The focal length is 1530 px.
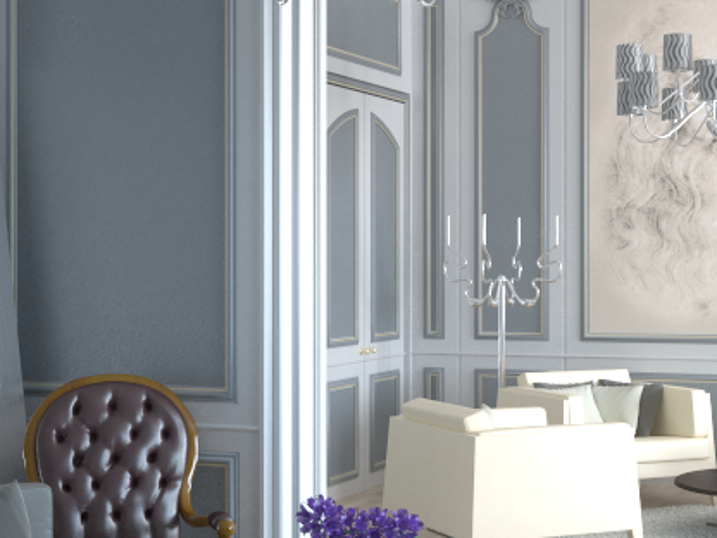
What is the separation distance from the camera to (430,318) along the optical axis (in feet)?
27.2

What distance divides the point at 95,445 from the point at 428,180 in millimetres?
4081

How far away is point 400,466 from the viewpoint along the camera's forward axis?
6.01 metres

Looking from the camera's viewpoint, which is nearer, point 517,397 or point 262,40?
point 262,40

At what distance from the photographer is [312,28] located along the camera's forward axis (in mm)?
4798

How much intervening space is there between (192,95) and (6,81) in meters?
0.68

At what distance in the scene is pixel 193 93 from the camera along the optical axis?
186 inches

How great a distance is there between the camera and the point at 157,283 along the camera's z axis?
477 centimetres

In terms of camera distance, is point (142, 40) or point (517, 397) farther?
point (517, 397)

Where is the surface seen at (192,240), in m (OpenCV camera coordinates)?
(-0.50, -0.09, 4.72)

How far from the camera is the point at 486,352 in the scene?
8.18 meters

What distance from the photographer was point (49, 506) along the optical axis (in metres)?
3.41

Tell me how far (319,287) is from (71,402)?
0.84m

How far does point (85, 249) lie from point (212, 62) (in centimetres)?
72

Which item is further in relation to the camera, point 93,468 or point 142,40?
point 142,40

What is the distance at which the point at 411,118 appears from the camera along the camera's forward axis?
8337 millimetres

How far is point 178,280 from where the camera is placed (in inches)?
187

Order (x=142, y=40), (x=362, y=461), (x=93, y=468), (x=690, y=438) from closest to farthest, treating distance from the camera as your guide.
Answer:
(x=93, y=468) < (x=142, y=40) < (x=690, y=438) < (x=362, y=461)

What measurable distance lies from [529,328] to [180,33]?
12.4ft

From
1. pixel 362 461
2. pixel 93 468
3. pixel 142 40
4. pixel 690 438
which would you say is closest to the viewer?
pixel 93 468

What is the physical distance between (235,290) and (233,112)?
1.76 ft

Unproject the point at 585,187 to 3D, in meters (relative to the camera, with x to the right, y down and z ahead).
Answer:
(1.19, -0.43, 7.94)

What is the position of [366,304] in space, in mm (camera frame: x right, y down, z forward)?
(43, 179, 7795)
